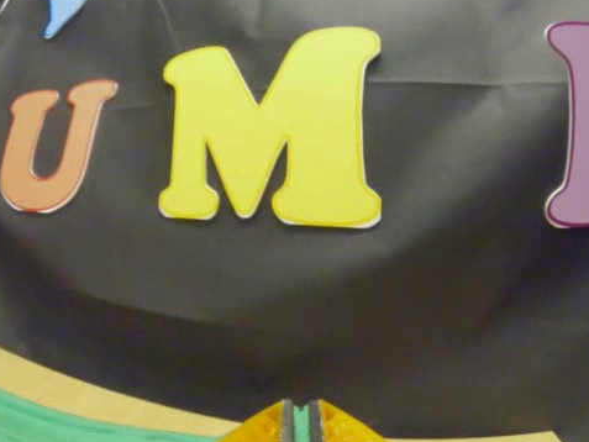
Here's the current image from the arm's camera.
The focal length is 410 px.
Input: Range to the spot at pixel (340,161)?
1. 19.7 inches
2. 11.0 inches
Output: 1
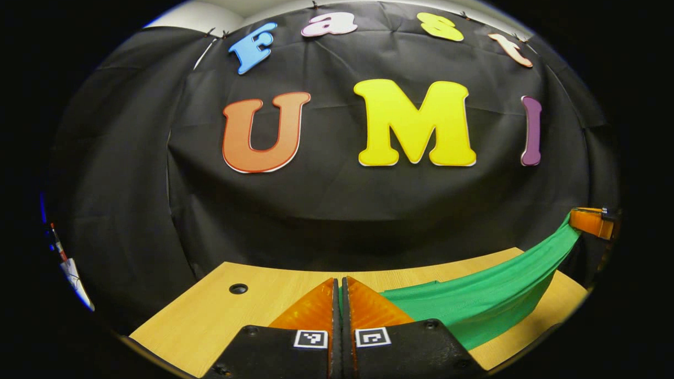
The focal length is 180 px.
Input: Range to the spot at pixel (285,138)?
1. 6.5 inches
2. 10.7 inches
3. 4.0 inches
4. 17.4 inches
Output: 4
